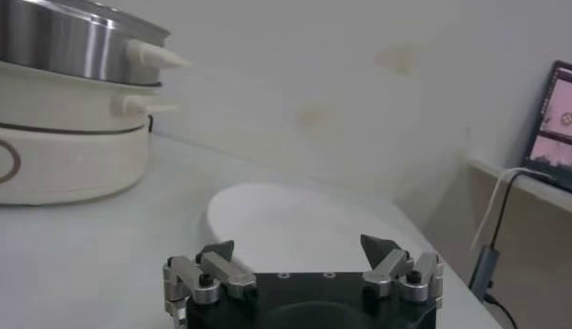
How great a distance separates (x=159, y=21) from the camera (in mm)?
699

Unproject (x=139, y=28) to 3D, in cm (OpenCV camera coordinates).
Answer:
(-16.8, -15.6, 36.0)

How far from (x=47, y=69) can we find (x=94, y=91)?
0.045 meters

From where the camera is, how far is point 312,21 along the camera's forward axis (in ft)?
2.249

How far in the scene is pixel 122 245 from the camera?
32.8cm

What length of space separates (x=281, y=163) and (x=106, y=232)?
1.527 ft

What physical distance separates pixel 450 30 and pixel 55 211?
2.559 feet

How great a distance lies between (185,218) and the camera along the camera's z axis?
41.7 centimetres

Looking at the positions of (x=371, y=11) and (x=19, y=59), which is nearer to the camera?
(x=19, y=59)

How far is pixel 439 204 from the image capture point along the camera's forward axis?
0.778m

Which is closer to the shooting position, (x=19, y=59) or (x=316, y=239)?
(x=19, y=59)

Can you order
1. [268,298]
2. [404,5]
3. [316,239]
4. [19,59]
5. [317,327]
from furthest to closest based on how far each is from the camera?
[404,5]
[316,239]
[19,59]
[268,298]
[317,327]

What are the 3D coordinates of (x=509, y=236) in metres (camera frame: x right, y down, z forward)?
(0.519, 0.168, 0.725)

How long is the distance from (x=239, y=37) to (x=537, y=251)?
32.96 inches

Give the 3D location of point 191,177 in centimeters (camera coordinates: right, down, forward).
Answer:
(-16.8, 2.3, 56.0)

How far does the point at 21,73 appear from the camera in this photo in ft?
0.942

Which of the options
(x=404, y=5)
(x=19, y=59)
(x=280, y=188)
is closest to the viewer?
(x=19, y=59)

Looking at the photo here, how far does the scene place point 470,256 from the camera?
80.1cm

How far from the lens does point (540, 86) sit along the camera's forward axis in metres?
0.710

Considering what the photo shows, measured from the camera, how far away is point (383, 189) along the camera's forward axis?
772mm

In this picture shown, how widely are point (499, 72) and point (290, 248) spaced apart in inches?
25.24

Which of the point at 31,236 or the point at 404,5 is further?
the point at 404,5

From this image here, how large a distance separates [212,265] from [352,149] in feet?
2.046
